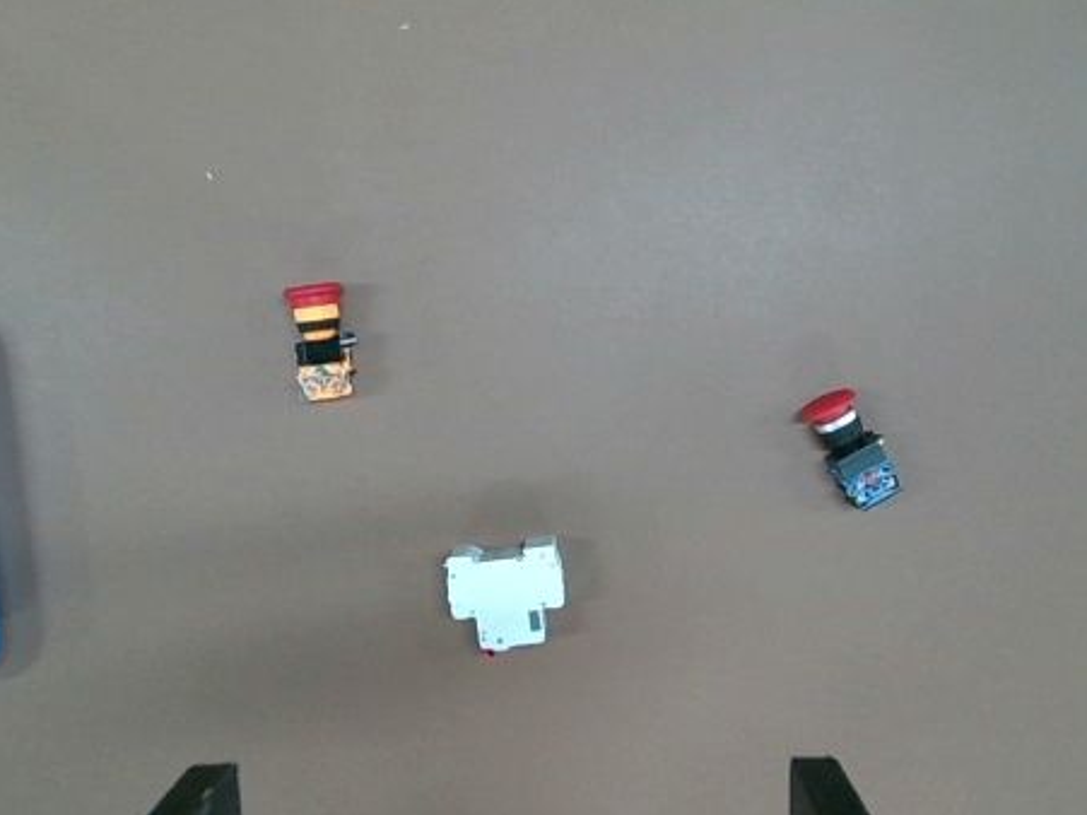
Question: Camera-to-white breaker-like block range? No need to be exact.
Answer: approx. 0.63 m

Question: Any idea how wide the white breaker-like block is? No need to be exact.
Answer: approx. 0.08 m

